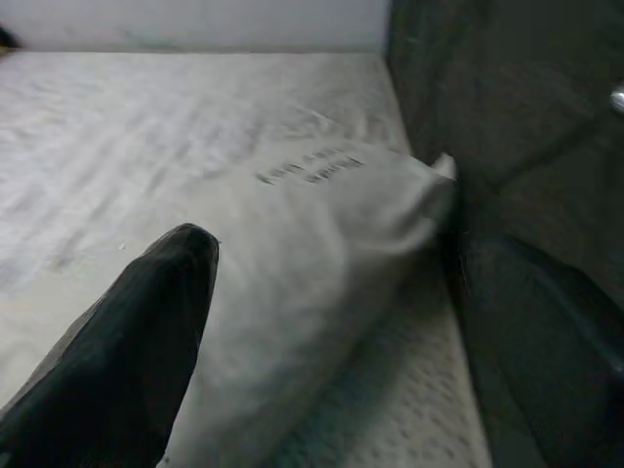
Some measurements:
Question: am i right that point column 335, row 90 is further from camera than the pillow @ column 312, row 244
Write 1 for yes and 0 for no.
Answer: 1

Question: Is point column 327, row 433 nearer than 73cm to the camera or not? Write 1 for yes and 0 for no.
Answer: 1

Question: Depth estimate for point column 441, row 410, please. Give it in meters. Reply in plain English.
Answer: The camera is separated from point column 441, row 410 by 0.432m.

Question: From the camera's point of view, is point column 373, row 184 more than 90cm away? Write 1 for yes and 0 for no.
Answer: 0

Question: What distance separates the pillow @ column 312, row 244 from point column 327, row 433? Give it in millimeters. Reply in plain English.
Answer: From the pillow @ column 312, row 244 to point column 327, row 433 it is 200mm.

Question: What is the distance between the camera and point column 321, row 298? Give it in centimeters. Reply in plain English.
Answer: In this image, the depth of point column 321, row 298 is roughly 38.6cm.

